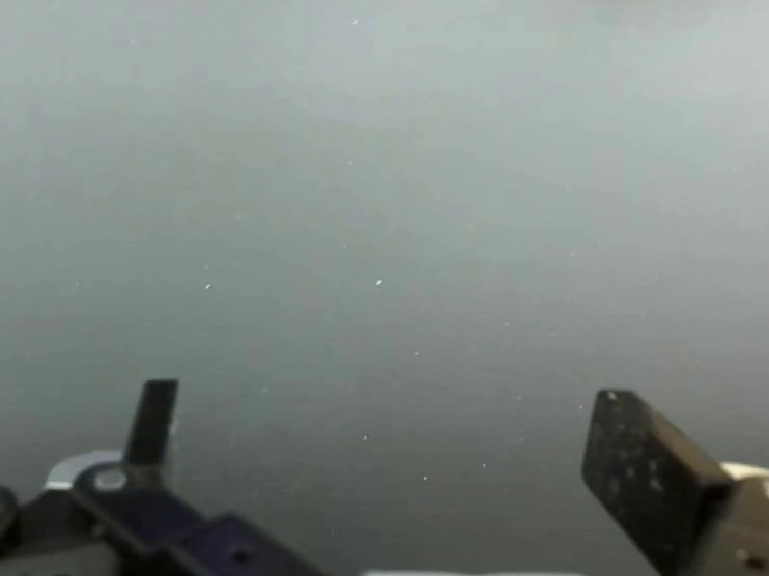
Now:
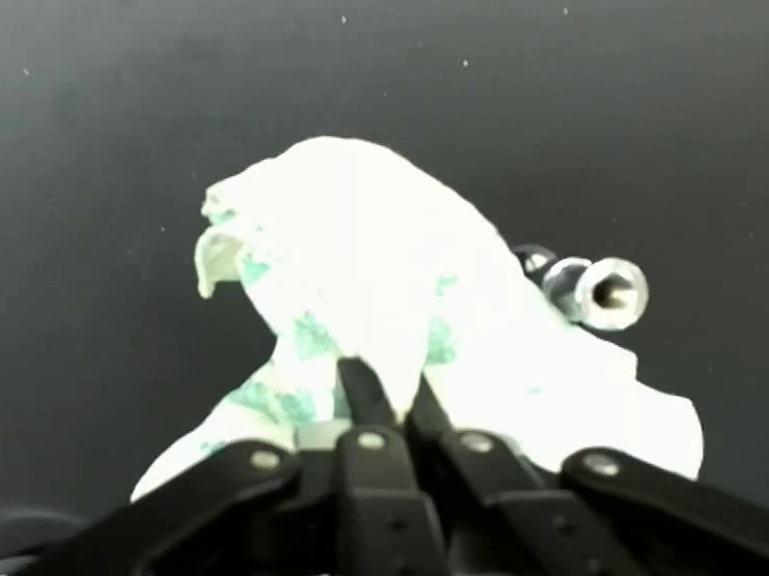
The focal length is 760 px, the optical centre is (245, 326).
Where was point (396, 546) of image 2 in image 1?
on the gripper
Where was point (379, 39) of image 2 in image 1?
[383, 453]
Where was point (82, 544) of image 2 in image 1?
on the gripper
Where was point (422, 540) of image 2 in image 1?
on the gripper
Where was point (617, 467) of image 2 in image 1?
on the gripper
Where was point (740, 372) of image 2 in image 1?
out of view
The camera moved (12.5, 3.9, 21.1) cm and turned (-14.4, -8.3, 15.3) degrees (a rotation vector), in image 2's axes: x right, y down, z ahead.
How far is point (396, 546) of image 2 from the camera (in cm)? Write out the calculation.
Same point in image 1: it moves with the camera, so can't triangulate
Depth ≈ 9.3 cm
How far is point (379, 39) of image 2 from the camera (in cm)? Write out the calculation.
Same point in image 1: (383, 453)
Lens distortion: small
Corrected for the turn = (383, 453) rotated by (14.4, 8.3, -15.3) degrees = (503, 206)
Parallax in y = 206 − 39 = 167 px
Pixels from centre = 206 − 326 = -120 px
Depth = (focal length × move down − pixels from centre × move ahead) ÷ parallax = (760 × 3.9 − (-120) × 21.1) ÷ 167 = (2964 − (-2532)) ÷ 167 = 5496 ÷ 167 = 32.9 cm
